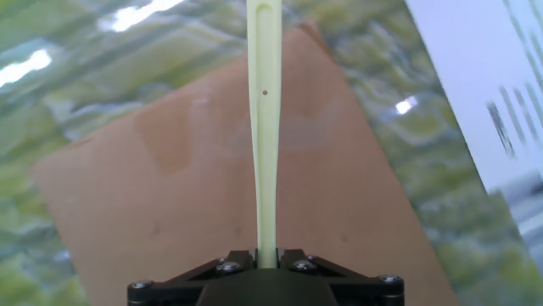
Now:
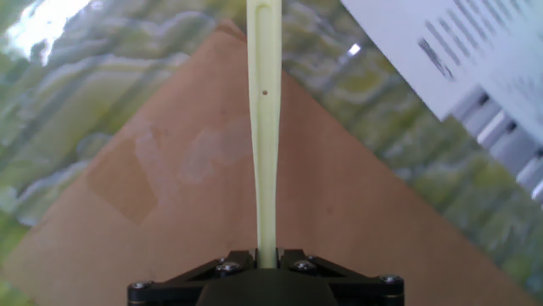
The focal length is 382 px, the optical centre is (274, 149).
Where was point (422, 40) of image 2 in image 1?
[493, 105]
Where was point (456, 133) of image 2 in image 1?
[499, 213]
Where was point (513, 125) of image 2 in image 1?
out of view
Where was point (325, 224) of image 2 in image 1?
[333, 248]
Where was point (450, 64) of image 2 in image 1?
[513, 138]
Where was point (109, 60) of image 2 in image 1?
[193, 23]
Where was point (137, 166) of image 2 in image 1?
[182, 123]
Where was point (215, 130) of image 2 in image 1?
hidden
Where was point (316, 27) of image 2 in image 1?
[391, 55]
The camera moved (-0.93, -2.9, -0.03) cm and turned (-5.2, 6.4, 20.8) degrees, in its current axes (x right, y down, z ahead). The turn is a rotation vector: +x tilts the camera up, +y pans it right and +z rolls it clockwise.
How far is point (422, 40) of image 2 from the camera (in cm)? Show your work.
Same point in image 1: (493, 105)
Lens distortion: small
Corrected for the turn = (493, 105) rotated by (5.2, -6.4, -20.8) degrees = (410, 8)
Shift in y = 8 - 40 = -32 px
Pixels from centre = 8 - 149 = -141 px
Depth = (focal length * move down - pixels from centre * move ahead) / shift = (382 * (-2.9) - (-141) * (-0.03)) / (-32) = (-1107.8 - 4.23) / (-32) = -1112.03 / (-32) = 34.8 cm
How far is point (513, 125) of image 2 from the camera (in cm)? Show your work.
Same point in image 1: out of view, so can't triangulate
Estimated depth ≈ 36.3 cm
